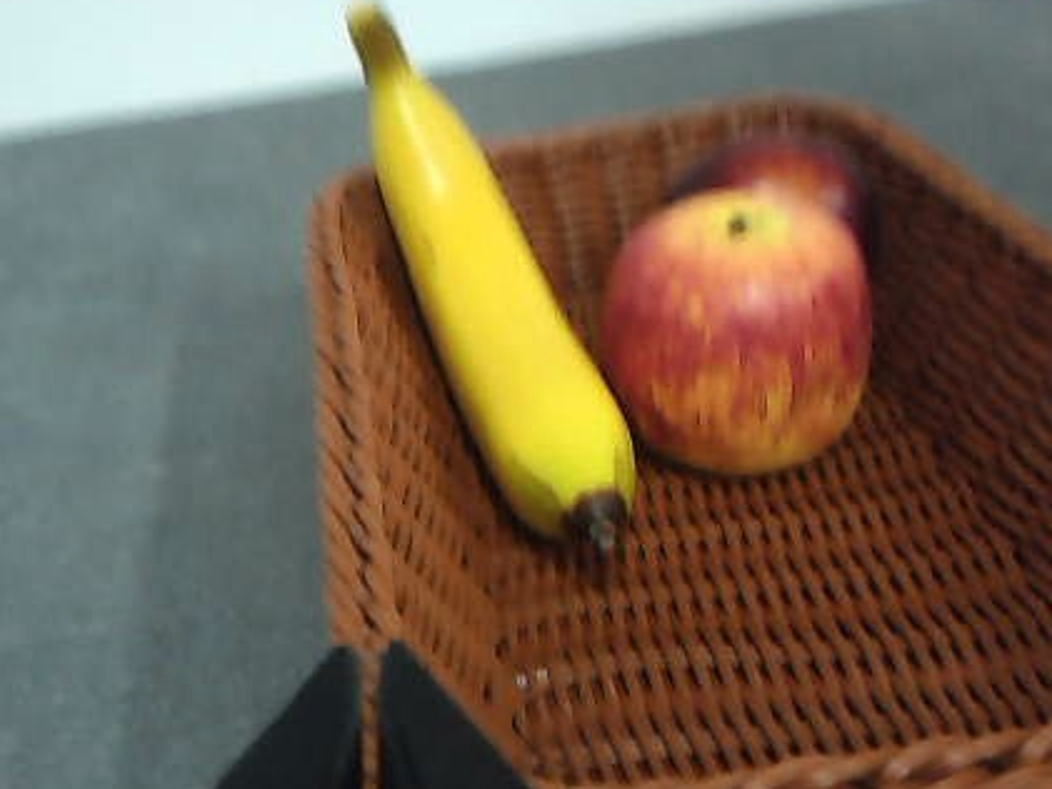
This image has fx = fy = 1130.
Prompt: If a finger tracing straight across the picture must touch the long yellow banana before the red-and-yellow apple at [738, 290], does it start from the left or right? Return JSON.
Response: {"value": "left"}

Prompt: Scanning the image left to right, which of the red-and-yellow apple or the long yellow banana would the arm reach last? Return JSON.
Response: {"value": "the red-and-yellow apple"}

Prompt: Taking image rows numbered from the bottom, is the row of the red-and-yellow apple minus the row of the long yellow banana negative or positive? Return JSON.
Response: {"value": "positive"}

